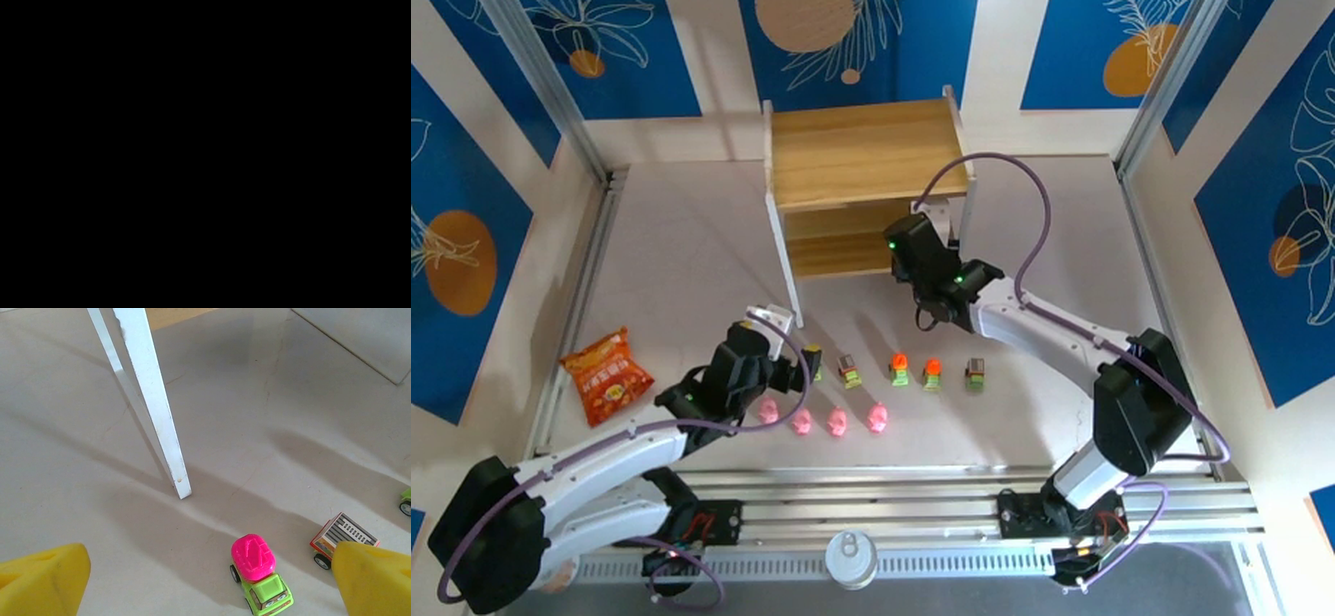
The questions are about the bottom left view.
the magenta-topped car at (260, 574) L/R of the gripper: right
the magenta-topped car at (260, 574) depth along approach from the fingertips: 45 millimetres
